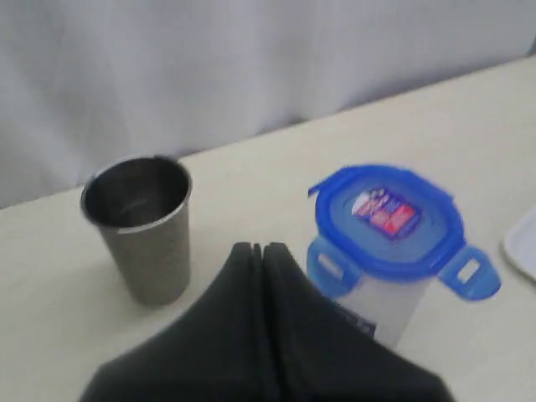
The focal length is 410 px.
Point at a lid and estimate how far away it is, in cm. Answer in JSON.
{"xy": [397, 224], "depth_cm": 24.7}
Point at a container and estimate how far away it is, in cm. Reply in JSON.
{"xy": [389, 238], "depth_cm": 23.9}
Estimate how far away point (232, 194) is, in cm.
52.1
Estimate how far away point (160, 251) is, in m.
0.347
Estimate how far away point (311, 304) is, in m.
0.083
